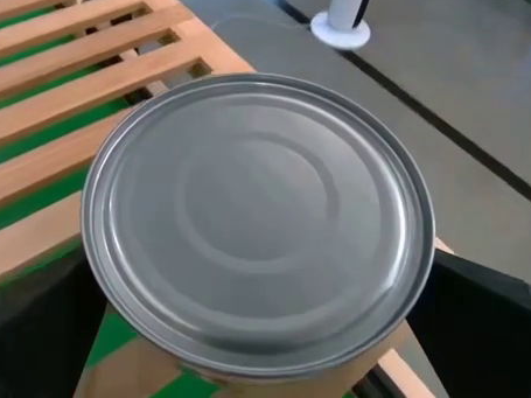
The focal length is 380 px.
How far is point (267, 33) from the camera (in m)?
1.866
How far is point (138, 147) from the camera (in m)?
0.097
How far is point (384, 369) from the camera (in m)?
0.250
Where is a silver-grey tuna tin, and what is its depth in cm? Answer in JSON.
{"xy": [258, 224], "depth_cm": 8.9}
